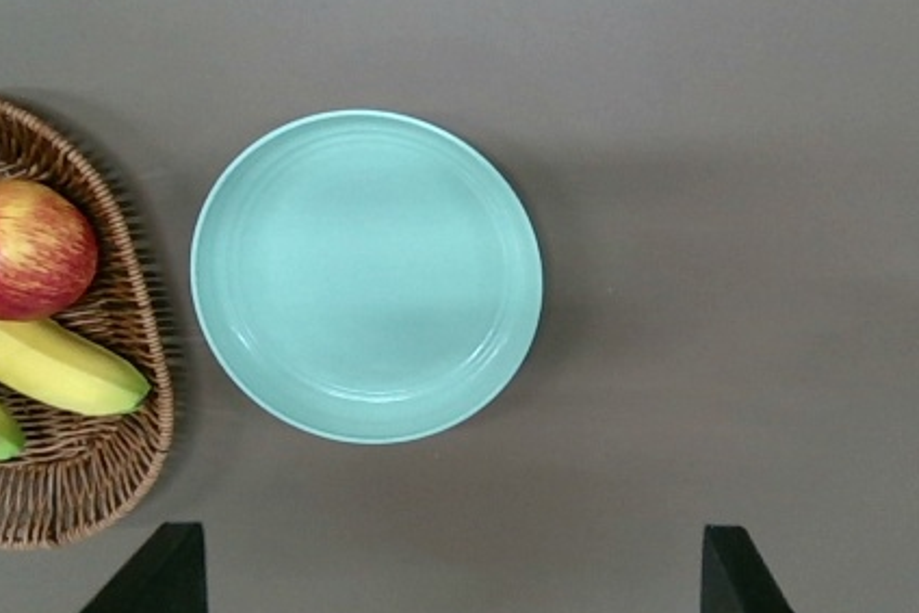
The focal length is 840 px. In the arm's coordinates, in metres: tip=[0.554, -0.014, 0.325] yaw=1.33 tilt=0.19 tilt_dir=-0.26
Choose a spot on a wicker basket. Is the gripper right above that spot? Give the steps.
Wicker basket: at (81, 445)
Going straight down, the gripper lands at: (491, 181)
Gap right in the image ≈ -0.260 m
Gap up in the image ≈ -0.165 m
Image right, in the arm's axes = (cos(yaw), sin(yaw)) = (cos(1.33), sin(1.33)) = (0.238, 0.971)
Image up, in the arm's axes = (-sin(yaw), cos(yaw)) = (-0.971, 0.238)
Move = gap right · image right + gap up · image up = -0.260 · (0.238, 0.971) + (-0.165) · (-0.971, 0.238) = (0.098, -0.292) m
Goal = tip + move = (0.554, -0.014) + (0.098, -0.292) = (0.652, -0.306) m
Distance to move = √(0.098² + (-0.292)²) = 0.308 m
Lined up (within 0.02 m)? 0.308 ≥ 0.02, so no
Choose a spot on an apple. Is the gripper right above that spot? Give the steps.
Apple: at (11, 248)
Going straight down, the gripper lands at: (491, 181)
Gap right in the image ≈ -0.241 m
Gap up in the image ≈ -0.017 m
Image right, in the arm's axes = (cos(yaw), sin(yaw)) = (cos(1.33), sin(1.33)) = (0.238, 0.971)
Image up, in the arm's axes = (-sin(yaw), cos(yaw)) = (-0.971, 0.238)
Move = gap right · image right + gap up · image up = -0.241 · (0.238, 0.971) + (-0.017) · (-0.971, 0.238) = (-0.041, -0.238) m
Goal = tip + move = (0.554, -0.014) + (-0.041, -0.238) = (0.513, -0.252) m
Distance to move = √((-0.041)² + (-0.238)²) = 0.242 m
Lined up (within 0.02 m)? 0.242 ≥ 0.02, so no
